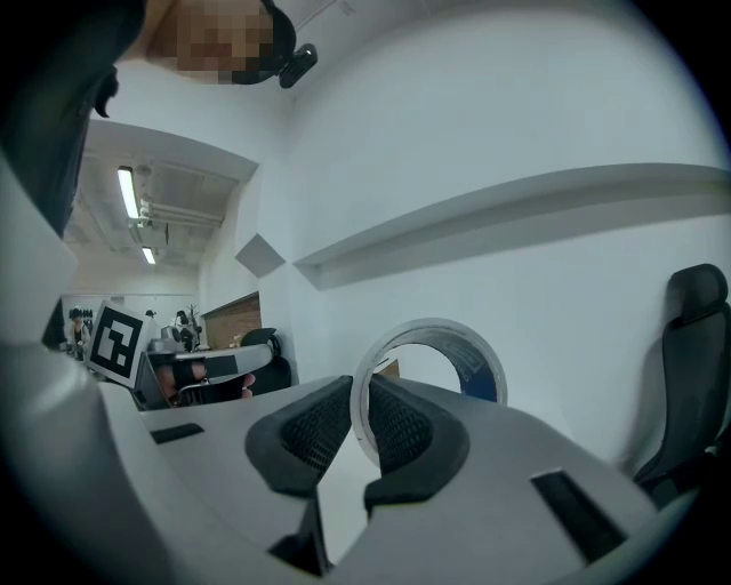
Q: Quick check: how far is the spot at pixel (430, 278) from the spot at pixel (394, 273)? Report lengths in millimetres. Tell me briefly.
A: Estimated: 144 mm.
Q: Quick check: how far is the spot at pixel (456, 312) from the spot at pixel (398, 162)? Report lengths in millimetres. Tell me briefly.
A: Estimated: 544 mm.
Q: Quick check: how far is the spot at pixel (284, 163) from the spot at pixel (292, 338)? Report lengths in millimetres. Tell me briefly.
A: Estimated: 1027 mm.
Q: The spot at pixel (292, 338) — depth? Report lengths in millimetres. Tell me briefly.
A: Depth: 776 mm.
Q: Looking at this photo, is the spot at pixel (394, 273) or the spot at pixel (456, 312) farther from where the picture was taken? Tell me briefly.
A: The spot at pixel (394, 273) is farther.
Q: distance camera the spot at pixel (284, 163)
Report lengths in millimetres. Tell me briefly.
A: Roughly 870 mm from the viewpoint.
